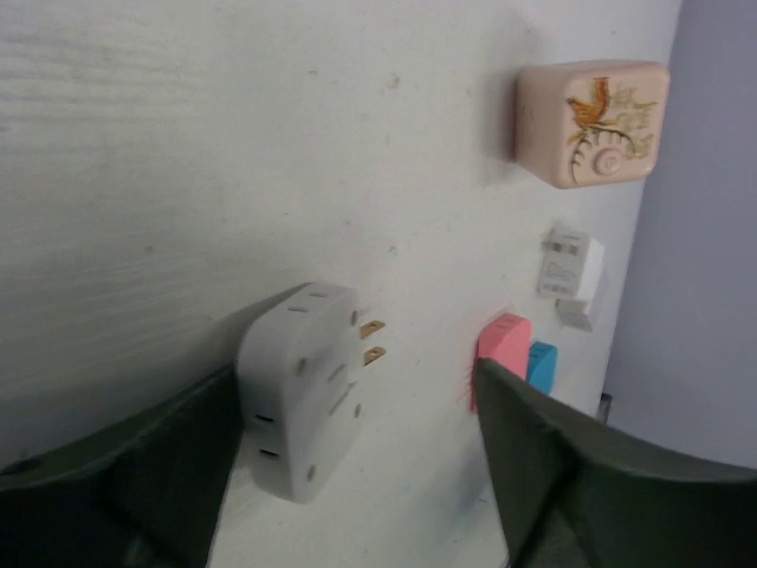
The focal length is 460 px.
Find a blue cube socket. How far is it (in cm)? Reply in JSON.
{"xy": [542, 355], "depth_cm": 37.5}
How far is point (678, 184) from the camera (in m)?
0.666
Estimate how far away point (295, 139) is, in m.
0.148
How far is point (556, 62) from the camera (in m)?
0.300
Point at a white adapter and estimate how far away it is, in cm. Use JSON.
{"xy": [301, 357], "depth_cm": 13.5}
